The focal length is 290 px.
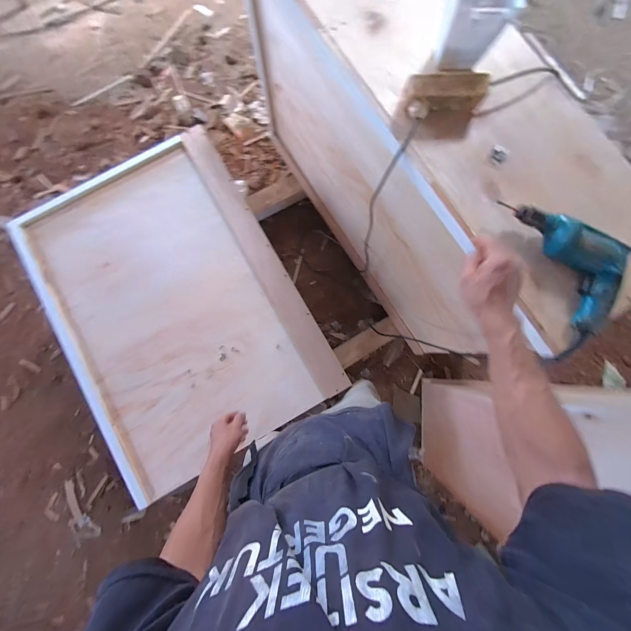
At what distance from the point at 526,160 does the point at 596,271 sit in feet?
0.874

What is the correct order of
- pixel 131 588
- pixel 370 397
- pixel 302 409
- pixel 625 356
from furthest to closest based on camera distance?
pixel 625 356
pixel 302 409
pixel 370 397
pixel 131 588

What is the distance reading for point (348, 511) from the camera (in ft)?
0.969

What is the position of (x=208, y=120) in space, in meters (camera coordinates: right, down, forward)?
(-0.583, -1.051, 1.535)

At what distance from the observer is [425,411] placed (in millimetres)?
1221

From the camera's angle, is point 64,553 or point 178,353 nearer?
point 178,353

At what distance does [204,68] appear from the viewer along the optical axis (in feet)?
5.170

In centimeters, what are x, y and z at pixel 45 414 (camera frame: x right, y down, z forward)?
(-125.3, 46.1, 130.1)

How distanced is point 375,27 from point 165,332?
976 millimetres

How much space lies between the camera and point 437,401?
113.5 centimetres

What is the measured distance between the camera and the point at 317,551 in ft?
0.839

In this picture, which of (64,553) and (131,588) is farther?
(64,553)

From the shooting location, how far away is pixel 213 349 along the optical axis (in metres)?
0.926

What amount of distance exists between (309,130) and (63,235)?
2.972 ft

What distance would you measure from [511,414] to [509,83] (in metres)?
0.668

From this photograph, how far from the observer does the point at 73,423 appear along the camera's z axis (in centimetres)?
134.9

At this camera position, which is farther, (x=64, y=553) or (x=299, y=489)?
(x=64, y=553)

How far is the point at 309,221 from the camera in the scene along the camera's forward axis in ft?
4.658

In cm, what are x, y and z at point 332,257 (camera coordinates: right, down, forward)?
(8.1, -28.4, 140.8)

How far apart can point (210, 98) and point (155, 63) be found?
13.86 inches

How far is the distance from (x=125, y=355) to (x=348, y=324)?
0.906 metres

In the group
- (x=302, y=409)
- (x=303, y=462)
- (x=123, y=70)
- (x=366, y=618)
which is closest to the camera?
(x=366, y=618)

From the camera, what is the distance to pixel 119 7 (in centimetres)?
163.3
